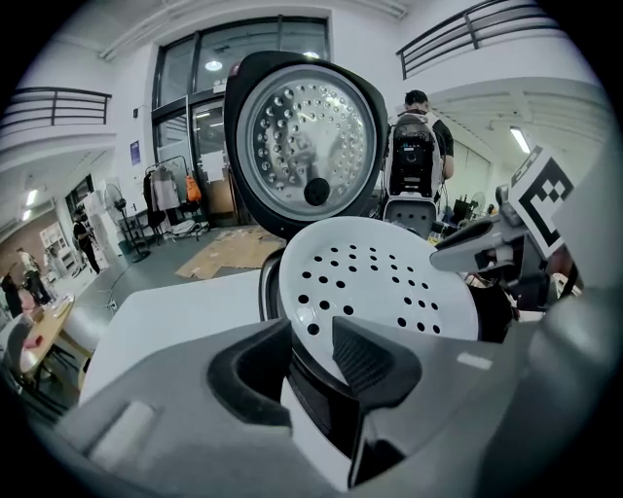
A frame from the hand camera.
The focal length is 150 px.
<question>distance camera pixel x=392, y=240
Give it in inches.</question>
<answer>About 6.4 in from the camera.</answer>
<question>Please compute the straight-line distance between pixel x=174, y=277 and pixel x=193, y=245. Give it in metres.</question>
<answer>Just about 0.859 m.</answer>
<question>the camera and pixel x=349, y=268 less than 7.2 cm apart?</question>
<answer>No.</answer>
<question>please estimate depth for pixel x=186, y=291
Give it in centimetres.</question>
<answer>Around 37.1 cm.</answer>
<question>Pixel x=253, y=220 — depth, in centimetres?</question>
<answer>Roughly 284.7 cm from the viewpoint.</answer>
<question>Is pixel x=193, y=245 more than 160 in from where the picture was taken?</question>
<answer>No.</answer>
